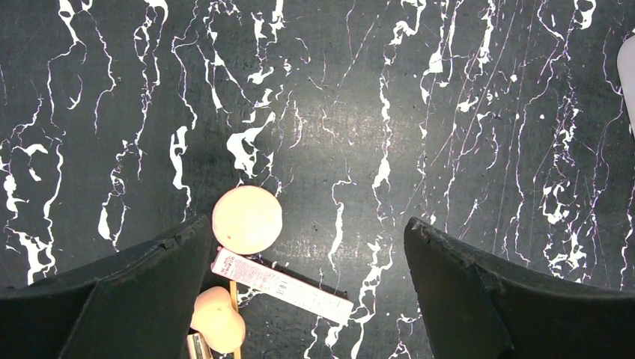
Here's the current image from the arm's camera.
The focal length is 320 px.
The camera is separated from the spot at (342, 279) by 30.2 cm.
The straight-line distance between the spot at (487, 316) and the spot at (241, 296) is 24.7 cm.
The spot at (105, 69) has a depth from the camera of 25.2 cm.
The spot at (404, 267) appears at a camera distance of 30.9 cm.
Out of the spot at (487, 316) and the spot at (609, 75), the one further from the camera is the spot at (609, 75).
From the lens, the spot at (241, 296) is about 29.1 cm away.
